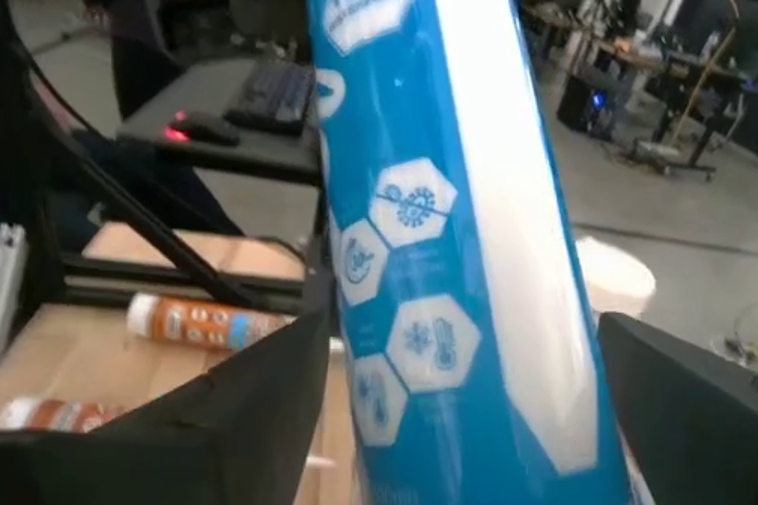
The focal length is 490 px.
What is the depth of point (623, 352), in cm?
9.4
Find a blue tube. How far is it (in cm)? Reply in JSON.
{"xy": [486, 429], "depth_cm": 8.8}
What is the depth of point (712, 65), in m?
4.29
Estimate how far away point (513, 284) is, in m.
0.09
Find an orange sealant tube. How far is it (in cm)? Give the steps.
Position in the image: (215, 326)
Edges: (205, 348), (212, 304)
Apparent size = sqrt((212 - 205)^2 + (348 - 304)^2) = 45 px
True size ≈ 5.0 cm
Depth = focal length * true size / apparent size = 490 * 5.0 / 45 = 54.4 cm
